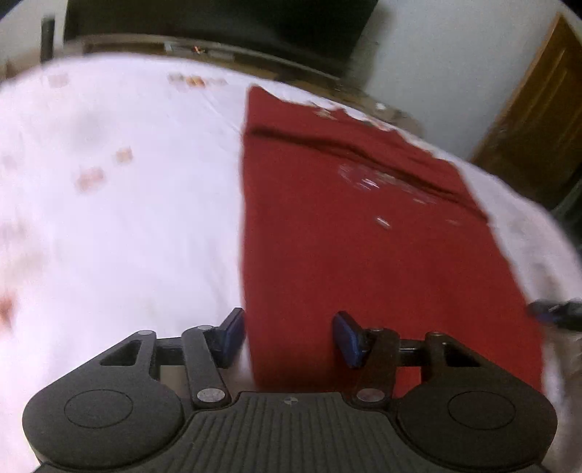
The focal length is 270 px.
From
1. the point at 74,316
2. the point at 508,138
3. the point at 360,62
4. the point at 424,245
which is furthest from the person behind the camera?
the point at 508,138

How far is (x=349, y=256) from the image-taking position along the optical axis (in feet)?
0.606

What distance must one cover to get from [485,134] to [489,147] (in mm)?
118

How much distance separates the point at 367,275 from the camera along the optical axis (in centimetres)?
17.8

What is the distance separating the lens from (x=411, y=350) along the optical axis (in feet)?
0.285

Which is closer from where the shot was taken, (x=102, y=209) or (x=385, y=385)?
(x=385, y=385)

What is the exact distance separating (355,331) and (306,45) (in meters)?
0.975

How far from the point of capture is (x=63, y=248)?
13.7cm

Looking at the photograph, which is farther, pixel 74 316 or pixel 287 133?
pixel 287 133

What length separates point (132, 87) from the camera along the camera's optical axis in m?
0.290

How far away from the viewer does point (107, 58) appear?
328mm

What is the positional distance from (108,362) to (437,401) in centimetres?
9.6

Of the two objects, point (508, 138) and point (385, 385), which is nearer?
point (385, 385)

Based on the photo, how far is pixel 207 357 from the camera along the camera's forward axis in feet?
0.264

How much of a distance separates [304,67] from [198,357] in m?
1.004

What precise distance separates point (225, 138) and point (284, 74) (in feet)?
2.317

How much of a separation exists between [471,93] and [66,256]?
5.469ft

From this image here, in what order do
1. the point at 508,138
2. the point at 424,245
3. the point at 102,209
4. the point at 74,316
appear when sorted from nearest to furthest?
the point at 74,316, the point at 102,209, the point at 424,245, the point at 508,138

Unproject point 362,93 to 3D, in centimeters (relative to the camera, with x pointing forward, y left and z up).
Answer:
(105.2, -32.1, 70.4)

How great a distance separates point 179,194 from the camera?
197 mm

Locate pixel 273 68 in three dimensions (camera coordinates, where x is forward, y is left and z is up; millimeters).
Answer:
(823, 63, 651)

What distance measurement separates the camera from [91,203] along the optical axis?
0.164m

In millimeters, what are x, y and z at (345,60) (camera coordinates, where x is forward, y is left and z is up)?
(787, -191, 673)
